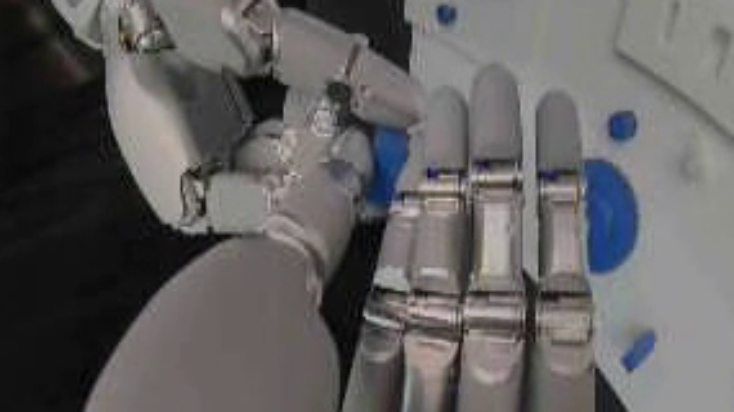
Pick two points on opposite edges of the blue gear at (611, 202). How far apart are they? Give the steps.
True span ≈ 5.4 cm
Edges: (611, 163), (611, 271)
Apparent span = 271 − 163 = 108 px
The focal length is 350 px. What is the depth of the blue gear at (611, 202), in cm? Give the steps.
Distance from the camera = focal length × true span / apparent span = 350 × 5.4 / 108 = 17.5 cm
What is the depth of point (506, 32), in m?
0.216
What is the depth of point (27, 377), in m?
0.626
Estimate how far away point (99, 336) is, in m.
0.719
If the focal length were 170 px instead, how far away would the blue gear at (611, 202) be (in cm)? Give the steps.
Distance from the camera = focal length × true span / apparent span = 170 × 5.4 / 108 = 8.5 cm
